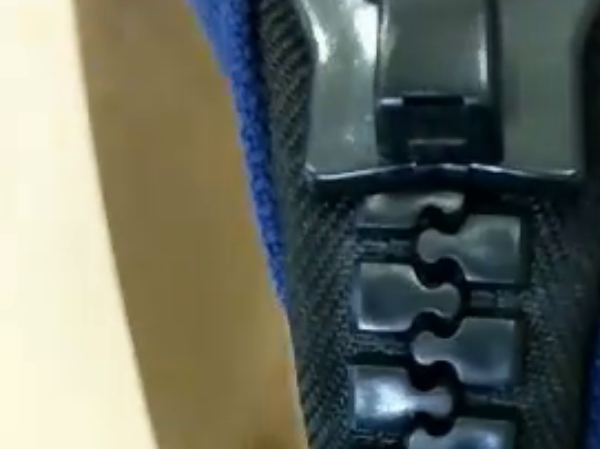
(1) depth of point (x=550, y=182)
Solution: It's 6.1 cm away.
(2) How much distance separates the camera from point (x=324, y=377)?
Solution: 6.7 cm.
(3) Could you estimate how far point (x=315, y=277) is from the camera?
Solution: Its depth is about 6.7 cm.
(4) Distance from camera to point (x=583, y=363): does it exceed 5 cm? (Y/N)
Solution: Y
